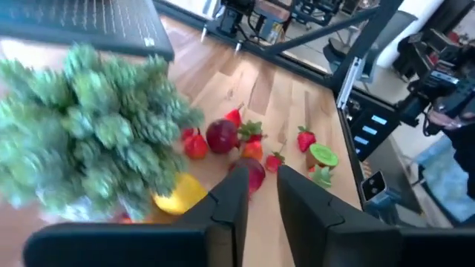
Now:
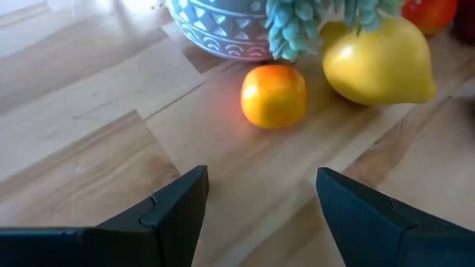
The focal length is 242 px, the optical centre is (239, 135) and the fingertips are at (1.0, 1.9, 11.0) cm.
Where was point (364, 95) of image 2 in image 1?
[176, 211]
